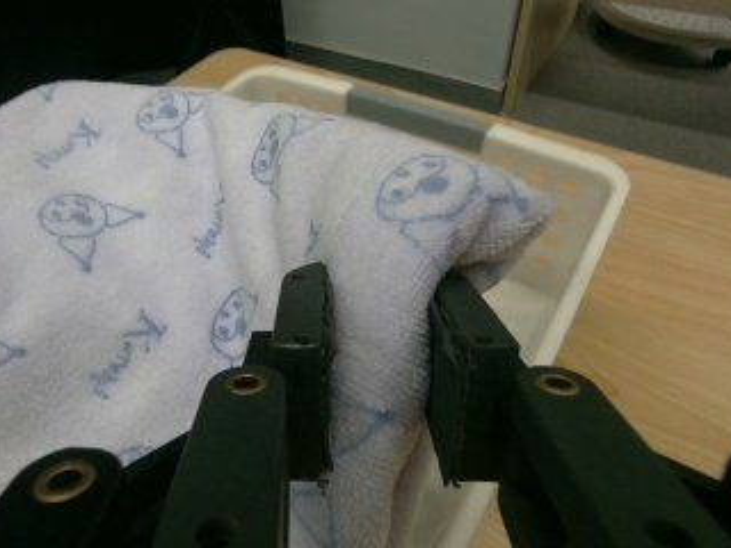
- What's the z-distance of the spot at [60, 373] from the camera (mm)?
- About 110 mm.
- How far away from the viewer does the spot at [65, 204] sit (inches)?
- About 5.5 in.
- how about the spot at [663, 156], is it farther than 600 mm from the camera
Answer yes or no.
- Yes.
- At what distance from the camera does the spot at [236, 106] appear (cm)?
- About 16.8 cm.
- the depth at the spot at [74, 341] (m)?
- About 0.112 m.
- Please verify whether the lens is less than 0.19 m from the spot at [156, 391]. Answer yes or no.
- Yes.
